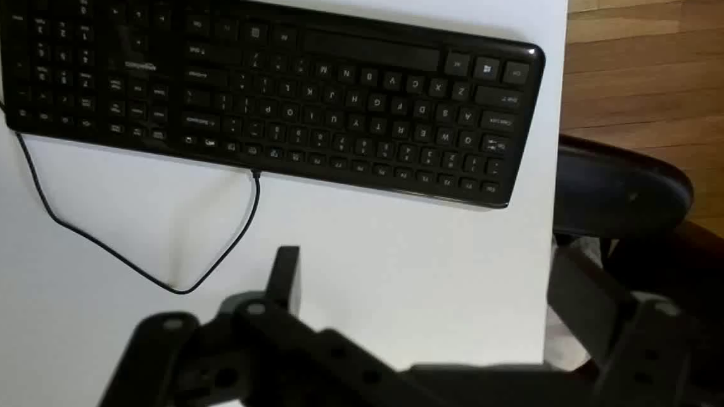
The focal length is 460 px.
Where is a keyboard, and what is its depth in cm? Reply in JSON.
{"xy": [274, 92], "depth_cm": 39.0}
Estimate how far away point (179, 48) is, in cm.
38.6
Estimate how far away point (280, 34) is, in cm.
37.5
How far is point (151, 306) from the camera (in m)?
0.500
